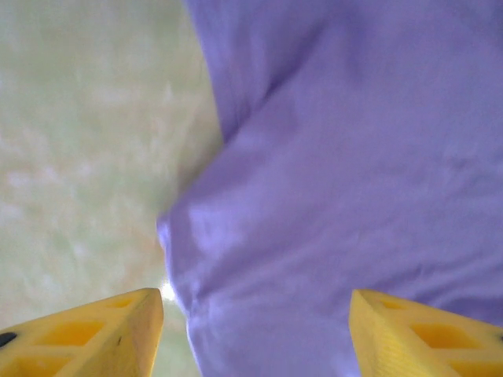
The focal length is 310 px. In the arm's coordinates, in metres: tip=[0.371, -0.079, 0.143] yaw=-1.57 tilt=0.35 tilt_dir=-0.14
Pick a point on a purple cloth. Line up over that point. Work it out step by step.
Purple cloth: at (355, 177)
Going straight down, the gripper lands at: (247, 201)
Error right in the image ≈ 0.077 m
Error up in the image ≈ 0.017 m
Image right, in the arm's axes = (cos(yaw), sin(yaw)) = (cos(-1.57), sin(-1.57)) = (0.001, -1.000)
Image up, in the arm's axes = (-sin(yaw), cos(yaw)) = (1.000, 0.001)
Move = error right × image right + error up × image up = 0.077 × (0.001, -1.000) + 0.017 × (1.000, 0.001) = (0.017, -0.077) m
Goal = tip + move = (0.371, -0.079) + (0.017, -0.077) = (0.388, -0.156) m
Distance to move = √(0.017² + (-0.077)²) = 0.079 m
Lined up already (within 0.02 m)? 0.079 ≥ 0.02, so no
